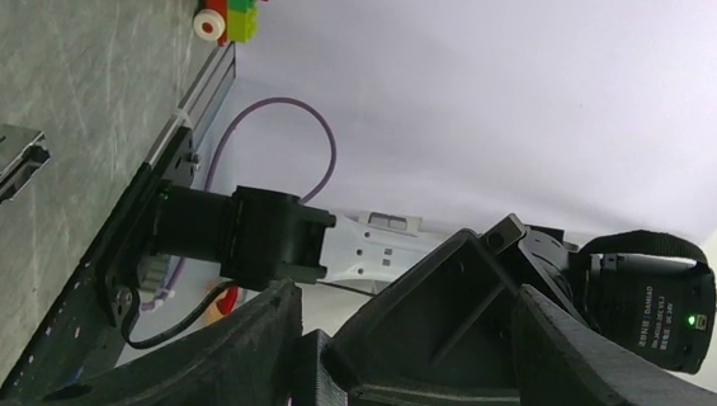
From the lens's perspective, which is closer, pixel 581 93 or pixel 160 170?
pixel 160 170

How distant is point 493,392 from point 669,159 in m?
0.790

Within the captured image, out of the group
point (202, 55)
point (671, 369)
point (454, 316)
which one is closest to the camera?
point (454, 316)

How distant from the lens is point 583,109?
74.5 cm

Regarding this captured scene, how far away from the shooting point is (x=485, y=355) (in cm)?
17.2

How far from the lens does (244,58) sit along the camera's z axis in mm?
731

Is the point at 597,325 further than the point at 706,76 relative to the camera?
No

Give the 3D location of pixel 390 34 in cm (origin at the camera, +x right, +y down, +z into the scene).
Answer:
(4.2, -20.7, 68.5)

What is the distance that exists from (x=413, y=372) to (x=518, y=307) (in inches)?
1.46

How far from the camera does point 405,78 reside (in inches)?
28.47

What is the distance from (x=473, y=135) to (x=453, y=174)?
0.250 feet

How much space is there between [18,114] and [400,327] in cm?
24.9

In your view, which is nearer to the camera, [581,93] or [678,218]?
[581,93]

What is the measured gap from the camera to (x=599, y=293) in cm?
25.9

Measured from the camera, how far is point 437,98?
74.2 centimetres

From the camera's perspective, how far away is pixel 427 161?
815 mm

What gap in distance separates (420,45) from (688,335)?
1.724 feet

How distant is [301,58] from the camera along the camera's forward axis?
72.0cm

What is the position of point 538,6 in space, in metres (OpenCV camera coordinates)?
(0.218, -0.236, 0.645)

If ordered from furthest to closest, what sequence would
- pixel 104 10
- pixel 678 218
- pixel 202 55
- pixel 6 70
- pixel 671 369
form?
1. pixel 678 218
2. pixel 202 55
3. pixel 104 10
4. pixel 6 70
5. pixel 671 369

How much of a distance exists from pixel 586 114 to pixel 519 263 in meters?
0.628

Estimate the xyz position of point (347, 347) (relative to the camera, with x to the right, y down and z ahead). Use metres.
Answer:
(-0.002, 0.037, 0.141)

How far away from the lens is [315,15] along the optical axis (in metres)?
0.679
